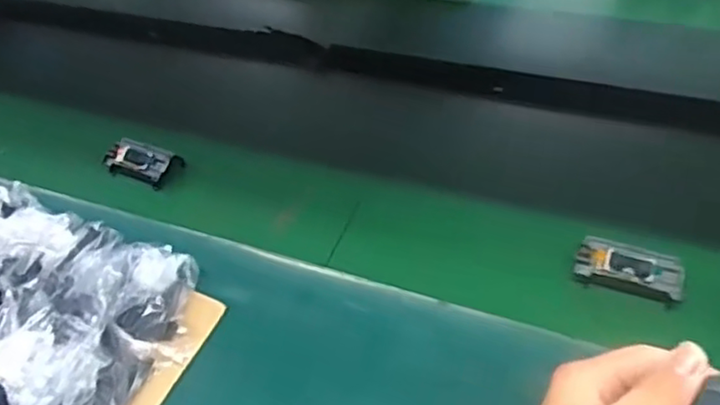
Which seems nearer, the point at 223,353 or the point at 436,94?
the point at 223,353

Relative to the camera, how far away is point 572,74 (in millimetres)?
1179

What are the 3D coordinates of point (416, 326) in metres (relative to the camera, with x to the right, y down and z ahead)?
(0.038, 0.087, 0.473)

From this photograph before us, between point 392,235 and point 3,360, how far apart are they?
1.032ft

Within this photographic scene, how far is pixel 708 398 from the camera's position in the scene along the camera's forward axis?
1.198 feet

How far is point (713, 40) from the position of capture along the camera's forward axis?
1.059m

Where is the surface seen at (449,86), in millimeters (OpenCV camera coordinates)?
(152, -203, 1135)

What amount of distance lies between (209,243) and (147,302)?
0.245ft

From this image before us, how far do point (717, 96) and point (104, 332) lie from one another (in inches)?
39.94

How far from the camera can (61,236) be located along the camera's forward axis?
0.517 metres

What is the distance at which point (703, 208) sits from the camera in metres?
1.145

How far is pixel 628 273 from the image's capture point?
1.654ft

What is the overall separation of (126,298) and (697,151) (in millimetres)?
990

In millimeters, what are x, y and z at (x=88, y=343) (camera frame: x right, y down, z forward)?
(-185, 95, 431)

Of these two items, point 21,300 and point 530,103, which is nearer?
point 21,300

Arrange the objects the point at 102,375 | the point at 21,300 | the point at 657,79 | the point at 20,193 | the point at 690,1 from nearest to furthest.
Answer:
the point at 102,375, the point at 21,300, the point at 20,193, the point at 690,1, the point at 657,79

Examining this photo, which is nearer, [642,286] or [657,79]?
[642,286]

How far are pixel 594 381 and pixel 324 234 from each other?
10.31 inches

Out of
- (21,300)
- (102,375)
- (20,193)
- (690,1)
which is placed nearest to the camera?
(102,375)

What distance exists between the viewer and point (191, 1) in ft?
3.858

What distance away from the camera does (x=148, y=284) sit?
0.483m

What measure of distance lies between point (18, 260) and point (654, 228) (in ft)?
3.333

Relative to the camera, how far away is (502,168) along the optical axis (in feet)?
3.909
